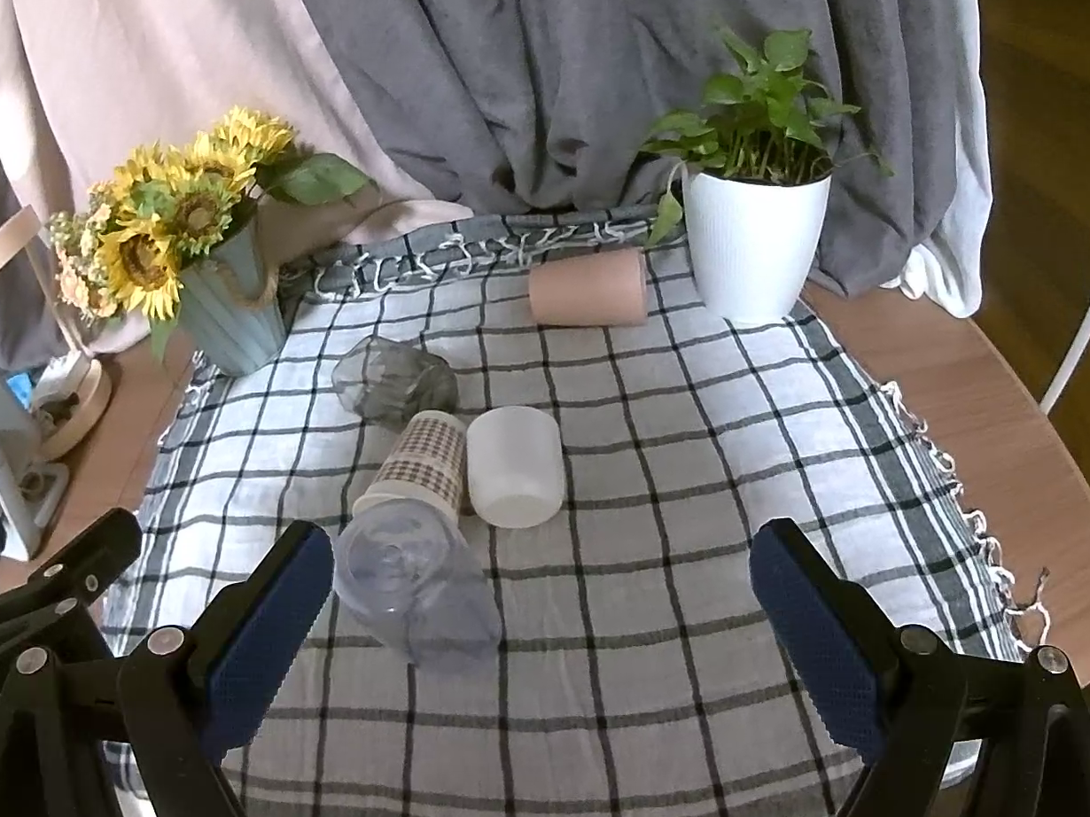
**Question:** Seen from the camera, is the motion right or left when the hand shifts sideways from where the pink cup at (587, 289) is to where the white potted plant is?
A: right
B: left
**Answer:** A: right

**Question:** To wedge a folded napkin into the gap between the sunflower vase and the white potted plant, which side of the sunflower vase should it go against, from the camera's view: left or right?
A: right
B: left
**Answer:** A: right

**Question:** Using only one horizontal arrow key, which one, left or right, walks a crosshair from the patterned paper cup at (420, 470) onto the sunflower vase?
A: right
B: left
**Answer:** B: left

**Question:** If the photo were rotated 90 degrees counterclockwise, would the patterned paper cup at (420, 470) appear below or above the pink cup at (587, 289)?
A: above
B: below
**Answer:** B: below

